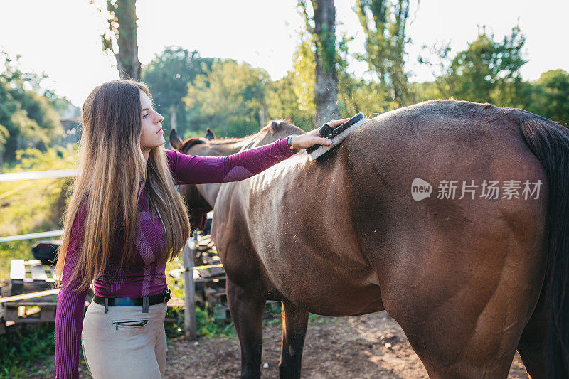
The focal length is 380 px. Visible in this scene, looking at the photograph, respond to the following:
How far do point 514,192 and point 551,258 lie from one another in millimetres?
266

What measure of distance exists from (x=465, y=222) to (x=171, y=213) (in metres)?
1.17

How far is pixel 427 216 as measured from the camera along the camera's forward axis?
134 centimetres

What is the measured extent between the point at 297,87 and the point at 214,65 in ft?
70.5

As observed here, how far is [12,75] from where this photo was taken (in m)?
28.5

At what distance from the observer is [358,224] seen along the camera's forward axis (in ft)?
4.98

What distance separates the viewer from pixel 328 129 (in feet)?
5.69

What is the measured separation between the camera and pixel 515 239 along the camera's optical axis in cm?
124

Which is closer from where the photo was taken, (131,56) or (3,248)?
(131,56)

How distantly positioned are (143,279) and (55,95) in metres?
42.9

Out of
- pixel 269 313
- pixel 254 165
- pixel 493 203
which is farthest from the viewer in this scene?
pixel 269 313

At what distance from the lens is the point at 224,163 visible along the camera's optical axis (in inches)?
82.0

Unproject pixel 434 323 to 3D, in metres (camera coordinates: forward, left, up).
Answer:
(1.34, -0.53, -0.48)

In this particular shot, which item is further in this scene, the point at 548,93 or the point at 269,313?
the point at 548,93

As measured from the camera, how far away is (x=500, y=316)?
1.27 meters

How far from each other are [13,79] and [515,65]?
3413 cm

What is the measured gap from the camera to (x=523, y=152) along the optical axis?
128cm

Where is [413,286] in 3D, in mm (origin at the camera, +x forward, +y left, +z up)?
(1345, -459, -344)

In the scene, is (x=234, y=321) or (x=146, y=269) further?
(x=234, y=321)

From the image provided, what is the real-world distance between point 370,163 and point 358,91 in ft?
17.9

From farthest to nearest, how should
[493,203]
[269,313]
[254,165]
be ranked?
[269,313] → [254,165] → [493,203]

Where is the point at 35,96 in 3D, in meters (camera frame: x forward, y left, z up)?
(33.00, 21.71, 8.14)

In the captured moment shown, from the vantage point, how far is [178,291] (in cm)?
502
